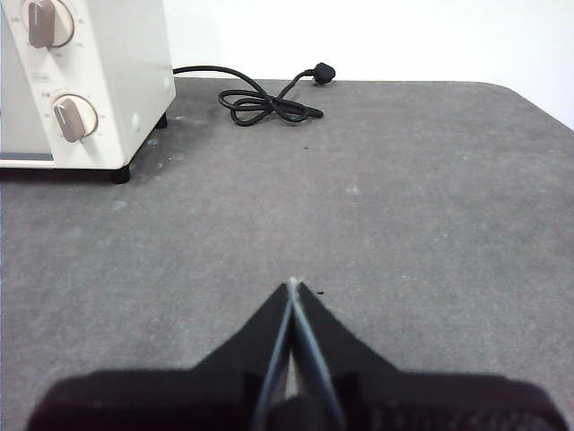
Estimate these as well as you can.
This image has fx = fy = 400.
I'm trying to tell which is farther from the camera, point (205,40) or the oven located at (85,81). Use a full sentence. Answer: Between point (205,40) and the oven located at (85,81), the more distant from the lens is point (205,40).
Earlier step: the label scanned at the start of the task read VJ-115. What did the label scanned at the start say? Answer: The label read VJ-115.
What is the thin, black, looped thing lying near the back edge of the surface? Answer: A power cord with plug
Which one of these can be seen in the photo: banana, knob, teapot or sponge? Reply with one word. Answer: Knob
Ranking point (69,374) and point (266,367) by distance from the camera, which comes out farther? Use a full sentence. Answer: Of point (69,374) and point (266,367), the one farther from the camera is point (69,374).
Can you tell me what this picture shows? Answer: A dark gripper points out over a mostly bare grey tabletop, with part of a white appliance with two dials at the left and a coiled black cord at the back.
